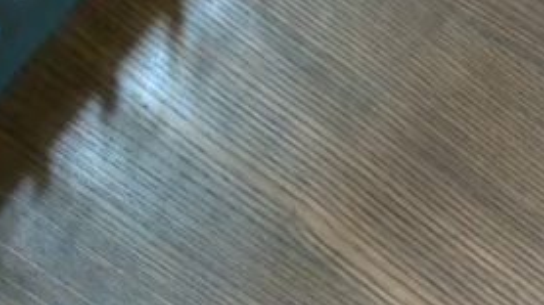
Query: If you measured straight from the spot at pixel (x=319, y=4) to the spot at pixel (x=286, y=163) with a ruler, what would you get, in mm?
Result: That's roughly 59 millimeters.
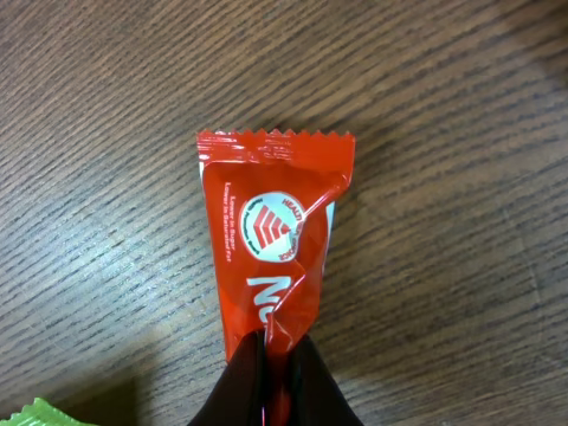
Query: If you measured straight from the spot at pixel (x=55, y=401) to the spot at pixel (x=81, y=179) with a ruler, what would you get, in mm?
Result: That's roughly 72 millimeters.
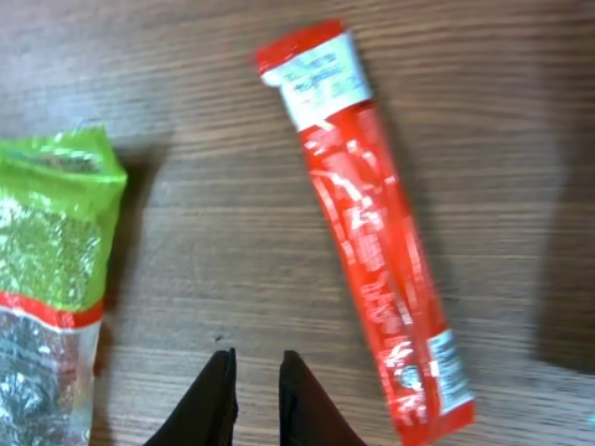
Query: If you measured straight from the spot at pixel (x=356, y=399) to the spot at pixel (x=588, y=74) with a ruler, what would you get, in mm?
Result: That's roughly 139 millimeters.
